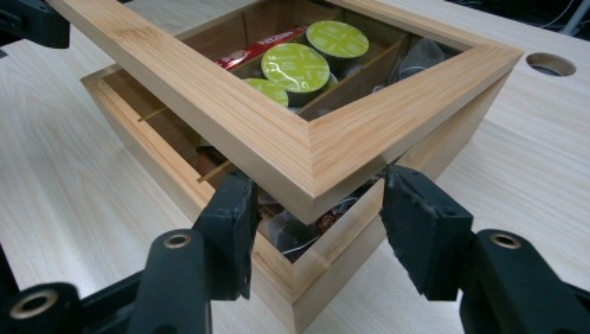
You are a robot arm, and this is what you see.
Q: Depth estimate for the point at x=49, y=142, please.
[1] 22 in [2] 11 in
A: [2] 11 in
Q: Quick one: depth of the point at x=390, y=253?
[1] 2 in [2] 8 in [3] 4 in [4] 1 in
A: [2] 8 in
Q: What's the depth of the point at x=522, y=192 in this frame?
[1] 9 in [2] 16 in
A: [1] 9 in
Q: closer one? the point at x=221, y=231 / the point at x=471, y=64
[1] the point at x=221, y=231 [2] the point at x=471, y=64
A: [1] the point at x=221, y=231
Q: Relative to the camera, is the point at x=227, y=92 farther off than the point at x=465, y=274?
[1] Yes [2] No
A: [1] Yes
